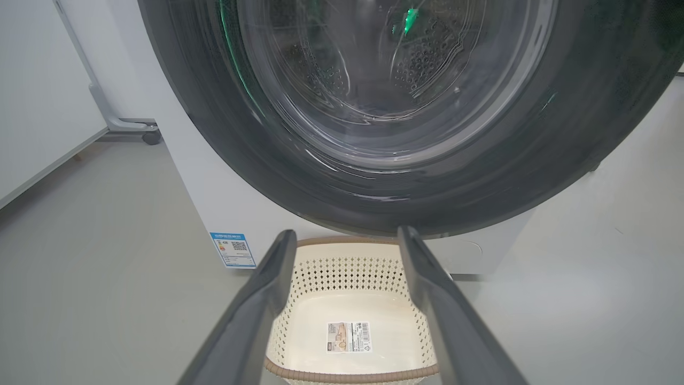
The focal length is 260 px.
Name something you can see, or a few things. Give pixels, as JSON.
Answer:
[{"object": "door", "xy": [385, 187]}, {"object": "white washing machine", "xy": [214, 213]}, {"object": "basket", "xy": [347, 369]}]

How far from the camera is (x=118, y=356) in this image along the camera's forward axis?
390 mm

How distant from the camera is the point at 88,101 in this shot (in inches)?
35.44

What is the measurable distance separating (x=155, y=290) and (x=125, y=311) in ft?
0.178

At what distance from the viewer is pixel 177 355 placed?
412 millimetres

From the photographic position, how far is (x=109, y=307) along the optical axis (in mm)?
435

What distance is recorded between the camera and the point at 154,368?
391 millimetres

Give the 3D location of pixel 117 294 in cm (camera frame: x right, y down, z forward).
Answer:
(-40.2, 16.1, 45.2)

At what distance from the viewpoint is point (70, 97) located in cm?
83.5

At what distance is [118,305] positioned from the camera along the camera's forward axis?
44.0cm

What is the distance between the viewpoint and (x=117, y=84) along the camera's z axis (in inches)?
36.05

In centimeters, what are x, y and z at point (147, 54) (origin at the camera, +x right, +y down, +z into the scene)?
(-20.9, -16.1, 27.0)

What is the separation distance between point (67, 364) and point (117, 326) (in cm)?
7.6

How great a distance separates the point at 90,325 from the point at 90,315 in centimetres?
2.1
